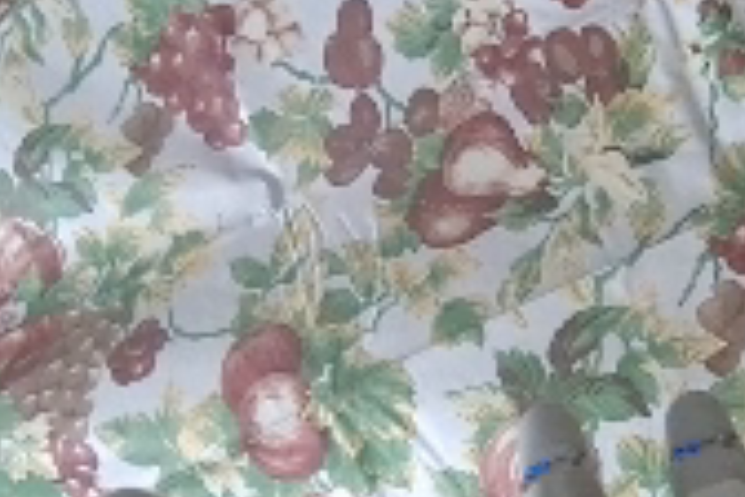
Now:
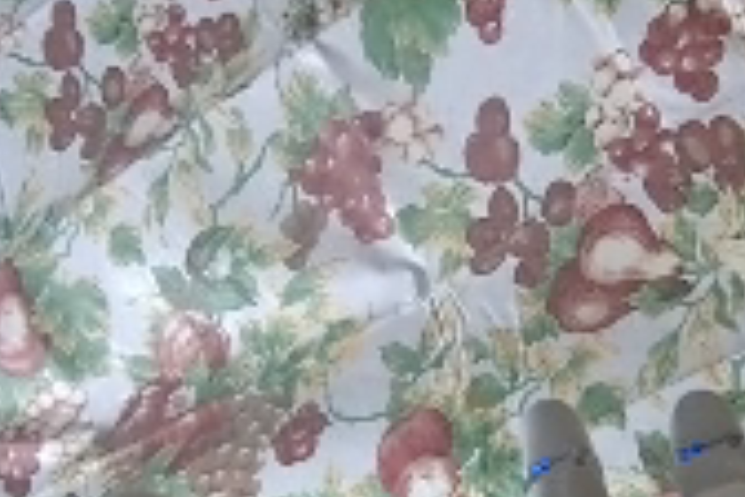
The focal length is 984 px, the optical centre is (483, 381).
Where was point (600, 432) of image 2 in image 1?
[457, 349]
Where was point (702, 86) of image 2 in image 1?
out of view
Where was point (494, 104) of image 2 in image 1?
[356, 3]
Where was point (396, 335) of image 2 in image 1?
[247, 248]
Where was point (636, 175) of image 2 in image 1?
[503, 83]
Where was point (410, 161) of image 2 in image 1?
[264, 62]
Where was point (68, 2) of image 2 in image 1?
out of view
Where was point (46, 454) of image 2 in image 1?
out of view
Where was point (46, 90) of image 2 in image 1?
out of view
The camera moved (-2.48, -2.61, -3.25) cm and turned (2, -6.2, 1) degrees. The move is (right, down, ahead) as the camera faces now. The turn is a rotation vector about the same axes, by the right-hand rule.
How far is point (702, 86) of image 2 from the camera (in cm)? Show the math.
Match in image 1: out of view, so can't triangulate
Estimated depth ≈ 64.1 cm
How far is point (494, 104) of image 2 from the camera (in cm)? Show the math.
Match in image 1: (356, 3)
Lens distortion: small, but non-square pixels can throw off triangulation
Estimated depth ≈ 69.3 cm
